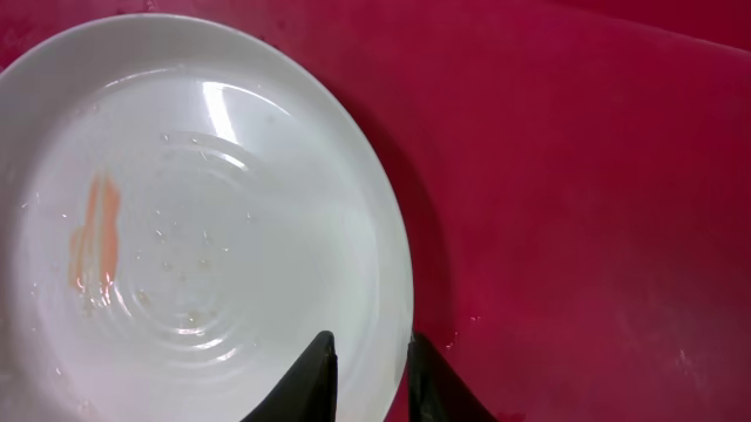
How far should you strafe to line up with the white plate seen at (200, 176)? left by 65 mm
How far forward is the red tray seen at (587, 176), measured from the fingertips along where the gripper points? 53 mm
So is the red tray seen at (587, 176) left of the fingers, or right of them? right
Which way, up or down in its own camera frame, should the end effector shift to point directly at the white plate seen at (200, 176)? up
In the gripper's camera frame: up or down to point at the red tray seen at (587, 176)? up
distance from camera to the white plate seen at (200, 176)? 144 mm
